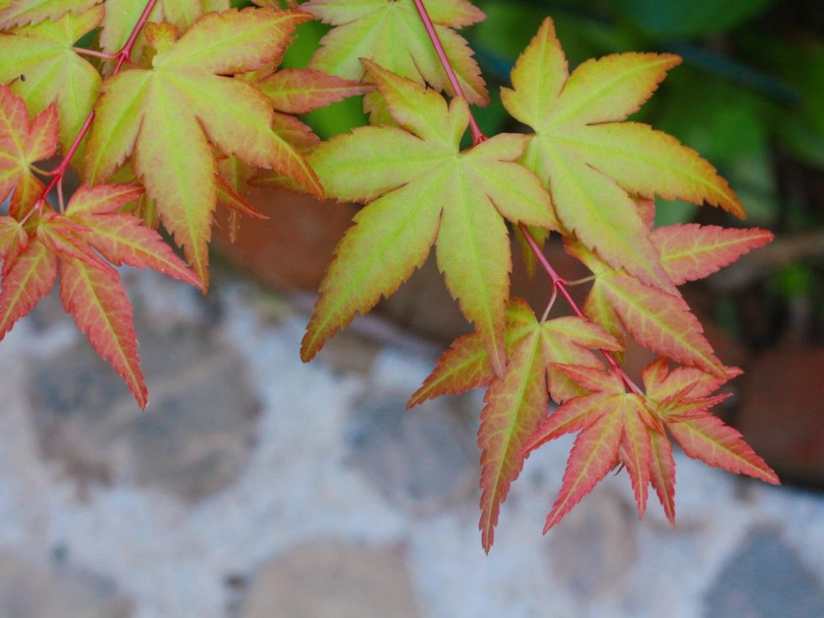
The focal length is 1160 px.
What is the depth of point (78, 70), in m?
0.20
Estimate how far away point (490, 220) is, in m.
0.20
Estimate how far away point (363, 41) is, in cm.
21.3
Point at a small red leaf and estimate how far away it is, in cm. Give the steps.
Pixel: (105, 319)
Endpoints: (71, 257), (146, 404)
Size in the image = √((146 - 71)² + (404 - 257)²) = 165 px
Physical size ≈ 2.7 cm
Depth = focal length · physical size / size in the image = 1160 · 2.7 / 165 = 19.0 cm
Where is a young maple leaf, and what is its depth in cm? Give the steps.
Pixel: (423, 210)
Endpoints: (307, 360), (443, 100)
Size in the image = √((443 - 307)² + (360 - 100)²) = 293 px
Physical size ≈ 5.1 cm
Depth = focal length · physical size / size in the image = 1160 · 5.1 / 293 = 20.2 cm
